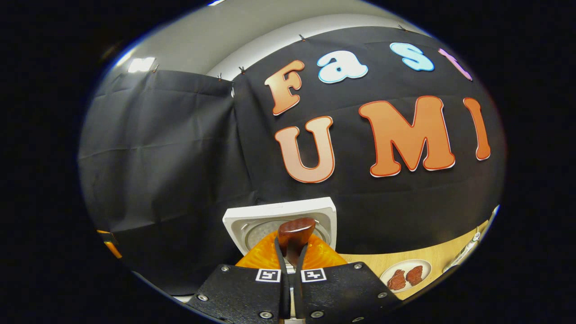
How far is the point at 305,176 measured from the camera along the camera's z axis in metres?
0.657

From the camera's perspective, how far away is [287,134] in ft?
2.290

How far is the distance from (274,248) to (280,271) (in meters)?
0.036

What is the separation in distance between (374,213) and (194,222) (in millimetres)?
853

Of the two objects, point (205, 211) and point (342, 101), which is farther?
point (205, 211)

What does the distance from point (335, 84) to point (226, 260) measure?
121.2 centimetres

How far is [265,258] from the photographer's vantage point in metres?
0.082

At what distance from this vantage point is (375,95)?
16.72 inches

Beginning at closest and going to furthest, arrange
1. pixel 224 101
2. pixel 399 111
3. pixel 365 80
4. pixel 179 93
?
1. pixel 399 111
2. pixel 365 80
3. pixel 179 93
4. pixel 224 101

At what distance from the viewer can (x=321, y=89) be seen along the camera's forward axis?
22.07 inches

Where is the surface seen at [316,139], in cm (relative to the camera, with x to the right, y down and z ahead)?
(11.8, -12.8, 60.3)

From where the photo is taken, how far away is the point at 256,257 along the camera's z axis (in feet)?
0.274

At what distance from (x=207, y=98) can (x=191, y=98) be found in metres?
0.126

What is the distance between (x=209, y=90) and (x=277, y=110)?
0.598 metres

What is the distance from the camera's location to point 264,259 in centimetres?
8.1

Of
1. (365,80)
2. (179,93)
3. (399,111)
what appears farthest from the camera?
(179,93)

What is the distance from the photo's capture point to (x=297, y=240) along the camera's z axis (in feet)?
0.324

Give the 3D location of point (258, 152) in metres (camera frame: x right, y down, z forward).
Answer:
(-0.178, -0.087, 0.851)

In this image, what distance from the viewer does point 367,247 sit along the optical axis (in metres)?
0.477

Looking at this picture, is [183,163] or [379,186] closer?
[379,186]

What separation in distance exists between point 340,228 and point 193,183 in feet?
2.536

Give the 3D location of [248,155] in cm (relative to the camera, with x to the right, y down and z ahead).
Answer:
(-25.4, -6.9, 89.2)

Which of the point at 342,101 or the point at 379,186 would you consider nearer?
the point at 379,186
